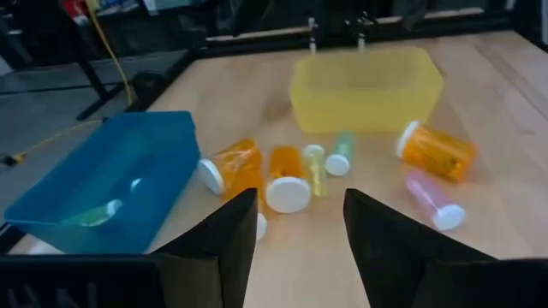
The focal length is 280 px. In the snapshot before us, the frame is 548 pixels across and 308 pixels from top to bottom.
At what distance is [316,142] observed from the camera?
381 mm

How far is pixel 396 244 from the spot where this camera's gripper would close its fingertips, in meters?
0.045

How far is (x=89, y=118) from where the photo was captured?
2.590 m

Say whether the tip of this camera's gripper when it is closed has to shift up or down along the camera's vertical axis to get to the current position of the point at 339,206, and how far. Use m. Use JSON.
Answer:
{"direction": "down", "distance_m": 0.033}

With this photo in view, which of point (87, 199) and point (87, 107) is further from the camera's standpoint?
point (87, 107)

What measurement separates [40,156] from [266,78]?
95.83 inches

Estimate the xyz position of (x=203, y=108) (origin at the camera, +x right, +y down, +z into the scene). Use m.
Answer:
(-0.135, -0.090, 0.513)

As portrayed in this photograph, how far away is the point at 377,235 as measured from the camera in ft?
0.260

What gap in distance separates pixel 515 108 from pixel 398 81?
15.4 centimetres

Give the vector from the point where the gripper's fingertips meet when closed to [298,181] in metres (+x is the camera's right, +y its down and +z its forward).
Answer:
(0.011, 0.005, 0.162)

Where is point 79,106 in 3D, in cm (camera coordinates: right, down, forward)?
(-206.2, -52.6, 286.9)

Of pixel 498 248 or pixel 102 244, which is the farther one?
pixel 102 244

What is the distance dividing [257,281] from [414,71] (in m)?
0.358

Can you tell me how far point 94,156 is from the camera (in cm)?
35.4

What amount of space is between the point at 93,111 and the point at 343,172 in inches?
120.50

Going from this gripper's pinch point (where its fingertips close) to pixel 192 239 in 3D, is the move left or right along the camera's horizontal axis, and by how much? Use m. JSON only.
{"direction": "left", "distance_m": 0.030}

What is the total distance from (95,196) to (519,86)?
0.614 metres

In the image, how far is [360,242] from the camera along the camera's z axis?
90 millimetres

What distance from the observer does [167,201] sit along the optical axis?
313mm

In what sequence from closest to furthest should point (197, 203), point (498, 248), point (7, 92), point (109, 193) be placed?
point (498, 248) → point (197, 203) → point (109, 193) → point (7, 92)

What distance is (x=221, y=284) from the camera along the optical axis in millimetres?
65

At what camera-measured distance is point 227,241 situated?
0.221 ft

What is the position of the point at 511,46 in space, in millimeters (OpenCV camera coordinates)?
(440, -206, 513)

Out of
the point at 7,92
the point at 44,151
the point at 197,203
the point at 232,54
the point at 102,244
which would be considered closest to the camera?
the point at 102,244

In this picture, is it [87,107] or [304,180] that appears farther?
[87,107]

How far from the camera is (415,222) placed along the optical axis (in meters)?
0.078

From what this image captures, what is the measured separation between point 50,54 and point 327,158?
4461mm
